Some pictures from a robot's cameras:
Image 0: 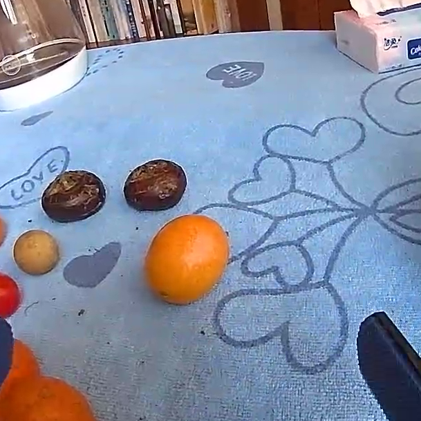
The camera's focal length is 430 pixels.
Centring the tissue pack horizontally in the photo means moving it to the left.
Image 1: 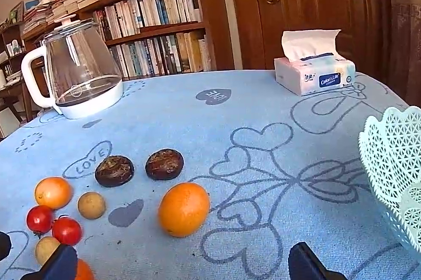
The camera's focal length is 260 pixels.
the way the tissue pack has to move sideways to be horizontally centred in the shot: left.
